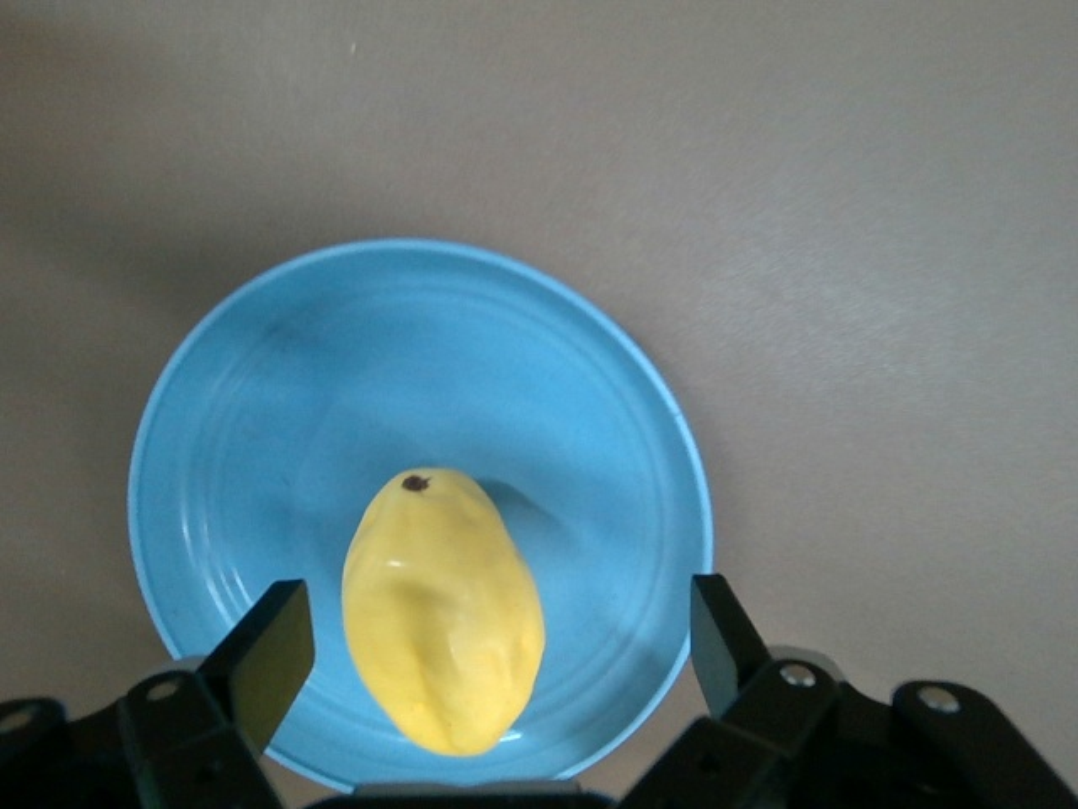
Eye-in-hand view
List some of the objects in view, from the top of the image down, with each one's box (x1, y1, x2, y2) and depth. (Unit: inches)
blue plate: [128, 239, 712, 789]; 8.9 in
yellow mango: [342, 469, 546, 755]; 6.9 in

